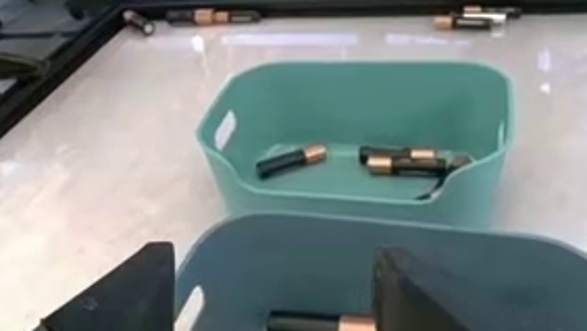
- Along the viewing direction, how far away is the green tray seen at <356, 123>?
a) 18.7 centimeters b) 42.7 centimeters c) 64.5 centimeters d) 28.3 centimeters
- b) 42.7 centimeters
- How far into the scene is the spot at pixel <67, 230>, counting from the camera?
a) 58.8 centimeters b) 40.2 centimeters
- b) 40.2 centimeters
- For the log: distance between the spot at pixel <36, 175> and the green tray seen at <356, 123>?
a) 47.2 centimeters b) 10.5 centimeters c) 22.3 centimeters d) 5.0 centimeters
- c) 22.3 centimeters
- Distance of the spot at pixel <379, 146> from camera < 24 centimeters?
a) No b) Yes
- a) No
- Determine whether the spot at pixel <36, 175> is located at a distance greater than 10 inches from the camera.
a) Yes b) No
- a) Yes
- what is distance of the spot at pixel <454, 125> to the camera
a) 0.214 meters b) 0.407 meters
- b) 0.407 meters
